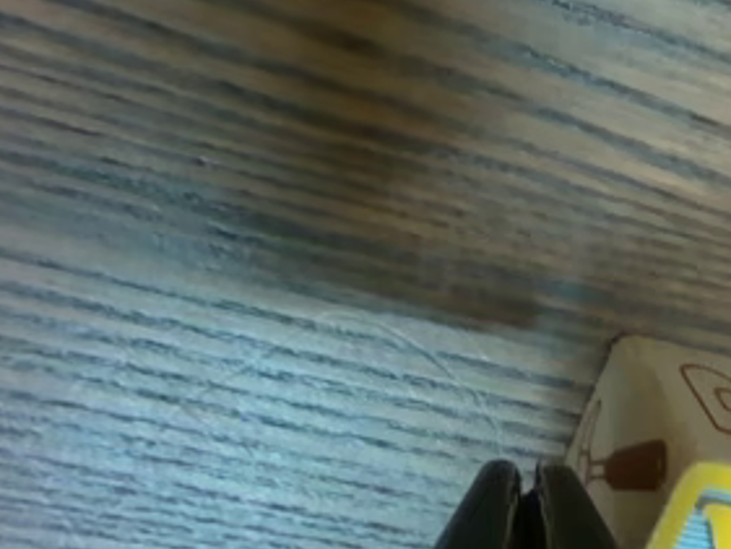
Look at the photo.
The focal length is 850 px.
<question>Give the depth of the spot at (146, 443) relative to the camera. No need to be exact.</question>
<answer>0.12 m</answer>
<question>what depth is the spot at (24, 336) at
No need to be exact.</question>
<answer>0.12 m</answer>
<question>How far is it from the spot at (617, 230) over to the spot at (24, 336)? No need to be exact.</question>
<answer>0.08 m</answer>
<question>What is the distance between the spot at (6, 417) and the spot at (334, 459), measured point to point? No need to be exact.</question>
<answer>0.04 m</answer>
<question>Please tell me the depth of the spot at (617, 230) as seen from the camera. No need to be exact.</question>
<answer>0.11 m</answer>
